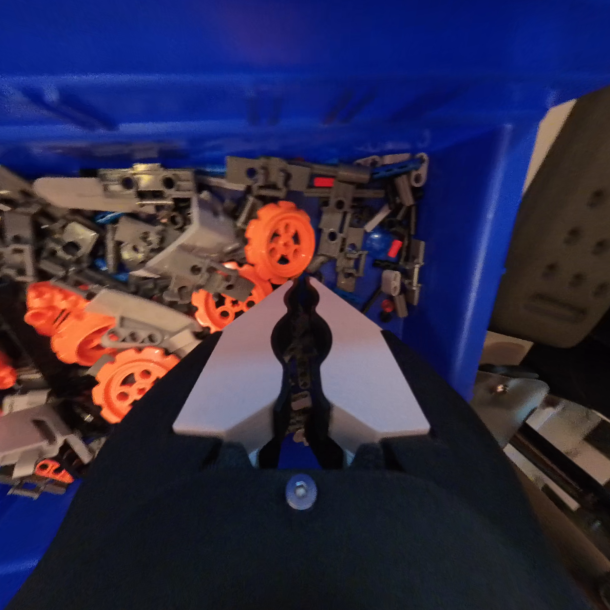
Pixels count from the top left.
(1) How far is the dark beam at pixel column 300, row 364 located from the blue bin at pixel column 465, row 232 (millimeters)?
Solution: around 115 millimeters
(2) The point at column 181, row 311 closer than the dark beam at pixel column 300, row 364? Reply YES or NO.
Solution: YES
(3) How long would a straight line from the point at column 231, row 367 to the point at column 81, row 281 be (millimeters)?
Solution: around 93 millimeters
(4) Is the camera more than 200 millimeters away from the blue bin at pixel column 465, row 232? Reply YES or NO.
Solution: NO
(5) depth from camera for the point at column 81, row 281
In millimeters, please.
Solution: around 119 millimeters
